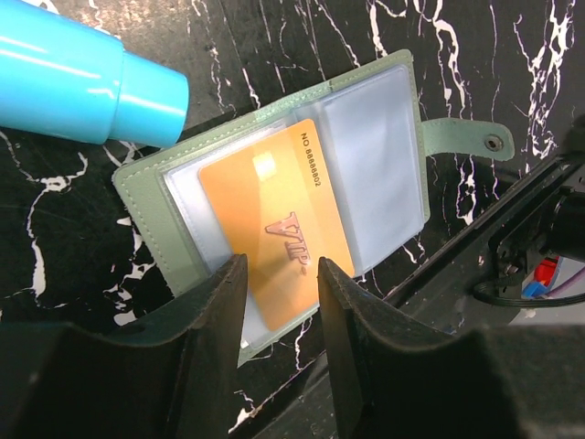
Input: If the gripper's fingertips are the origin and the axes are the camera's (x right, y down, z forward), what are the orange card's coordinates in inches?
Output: (-0.1, -0.7, 0.2)
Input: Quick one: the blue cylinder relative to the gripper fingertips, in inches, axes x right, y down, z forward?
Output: (-2.0, -2.1, -2.3)
